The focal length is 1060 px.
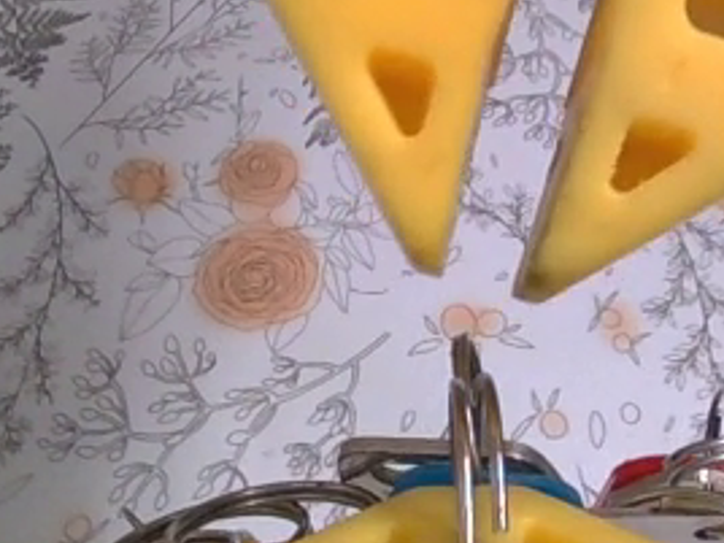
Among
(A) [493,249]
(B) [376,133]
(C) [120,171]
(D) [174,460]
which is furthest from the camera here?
(C) [120,171]

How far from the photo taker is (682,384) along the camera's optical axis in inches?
12.22

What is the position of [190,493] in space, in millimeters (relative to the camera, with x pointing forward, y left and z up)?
(300, 46, -60)

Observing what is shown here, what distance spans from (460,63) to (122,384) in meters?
0.261

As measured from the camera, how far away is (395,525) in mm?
85

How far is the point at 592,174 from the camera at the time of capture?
0.076 metres

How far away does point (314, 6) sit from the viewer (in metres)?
0.076

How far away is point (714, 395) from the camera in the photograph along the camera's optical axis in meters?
0.303

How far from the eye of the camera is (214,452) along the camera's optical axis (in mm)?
306

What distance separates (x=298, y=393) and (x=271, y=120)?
10.7 cm

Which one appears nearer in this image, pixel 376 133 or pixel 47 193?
pixel 376 133

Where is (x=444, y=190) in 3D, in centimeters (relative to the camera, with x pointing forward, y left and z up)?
(7.8, -0.6, 0.6)

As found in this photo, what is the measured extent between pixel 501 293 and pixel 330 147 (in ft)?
0.268

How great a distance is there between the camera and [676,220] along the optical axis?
0.253ft

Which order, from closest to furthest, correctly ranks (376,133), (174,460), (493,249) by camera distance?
1. (376,133)
2. (174,460)
3. (493,249)

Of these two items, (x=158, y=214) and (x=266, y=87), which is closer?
(x=158, y=214)

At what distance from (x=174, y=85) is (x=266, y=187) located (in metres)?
0.060

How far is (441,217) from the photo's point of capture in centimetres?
7.9

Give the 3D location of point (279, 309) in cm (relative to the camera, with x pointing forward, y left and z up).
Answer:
(33.1, 2.5, -1.1)

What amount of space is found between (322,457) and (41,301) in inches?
4.05

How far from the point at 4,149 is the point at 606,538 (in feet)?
1.079

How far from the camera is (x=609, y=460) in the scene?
29.9 centimetres
